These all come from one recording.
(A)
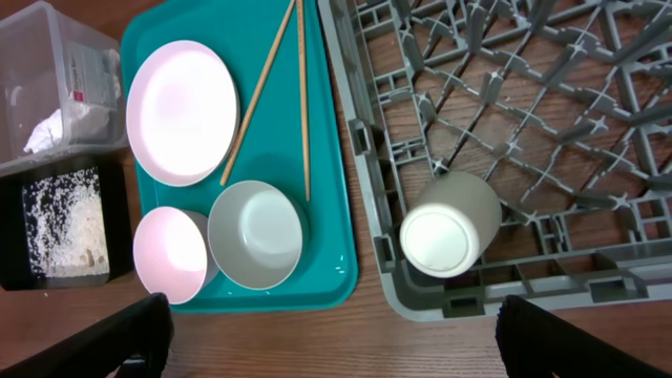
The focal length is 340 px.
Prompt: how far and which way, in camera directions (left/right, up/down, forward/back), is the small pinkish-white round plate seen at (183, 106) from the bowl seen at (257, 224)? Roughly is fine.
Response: Left 11 cm / up 15 cm / forward 4 cm

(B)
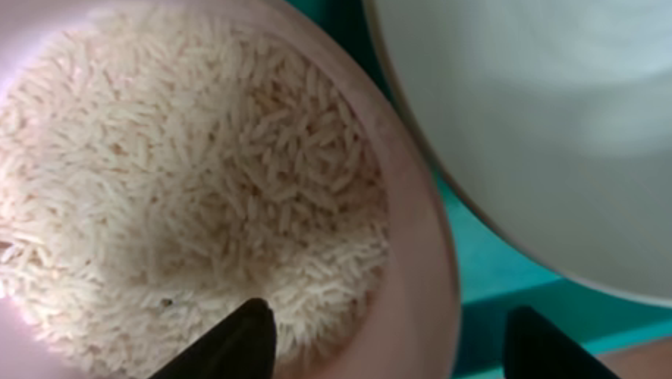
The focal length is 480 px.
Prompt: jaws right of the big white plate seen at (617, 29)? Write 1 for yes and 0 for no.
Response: 0

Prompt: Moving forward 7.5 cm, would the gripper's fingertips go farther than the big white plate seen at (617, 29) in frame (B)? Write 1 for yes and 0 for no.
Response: 1

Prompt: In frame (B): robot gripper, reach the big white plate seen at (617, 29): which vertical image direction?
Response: Up

